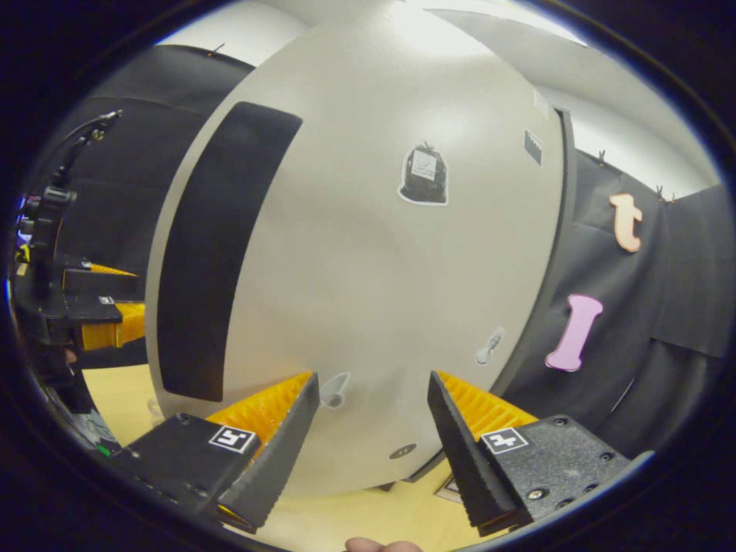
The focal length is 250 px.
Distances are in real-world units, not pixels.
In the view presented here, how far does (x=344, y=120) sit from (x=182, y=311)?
5.32 inches

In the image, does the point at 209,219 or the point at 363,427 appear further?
the point at 363,427

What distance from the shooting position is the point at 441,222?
6.09 inches

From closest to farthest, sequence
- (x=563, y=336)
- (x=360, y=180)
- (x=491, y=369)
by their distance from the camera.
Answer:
1. (x=360, y=180)
2. (x=491, y=369)
3. (x=563, y=336)

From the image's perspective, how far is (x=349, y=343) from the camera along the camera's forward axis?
0.145 meters

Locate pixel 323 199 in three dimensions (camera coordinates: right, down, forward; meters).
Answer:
(-0.022, -0.043, 0.115)

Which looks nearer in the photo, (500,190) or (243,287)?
(243,287)

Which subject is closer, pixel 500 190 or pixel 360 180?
pixel 360 180

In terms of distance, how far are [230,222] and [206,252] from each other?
1.8 cm

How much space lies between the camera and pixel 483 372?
24.6cm

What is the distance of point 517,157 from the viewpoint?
18.2 cm

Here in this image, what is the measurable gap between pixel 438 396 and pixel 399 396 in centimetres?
7.8

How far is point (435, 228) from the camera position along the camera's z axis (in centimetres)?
15.3

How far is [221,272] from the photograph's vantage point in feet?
0.320

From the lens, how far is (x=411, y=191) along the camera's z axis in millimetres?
137

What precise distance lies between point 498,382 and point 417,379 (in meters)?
0.181

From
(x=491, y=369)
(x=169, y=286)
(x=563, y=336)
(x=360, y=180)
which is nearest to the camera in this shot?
(x=169, y=286)

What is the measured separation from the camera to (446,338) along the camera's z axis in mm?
187

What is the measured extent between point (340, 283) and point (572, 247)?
87.1 centimetres

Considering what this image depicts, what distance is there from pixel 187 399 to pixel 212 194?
12.9cm

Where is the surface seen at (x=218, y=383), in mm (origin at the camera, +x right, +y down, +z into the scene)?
(-84, 68, 107)

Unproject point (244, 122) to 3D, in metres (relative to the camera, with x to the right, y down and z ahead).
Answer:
(-0.058, -0.082, 0.082)

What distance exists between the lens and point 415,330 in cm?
16.8
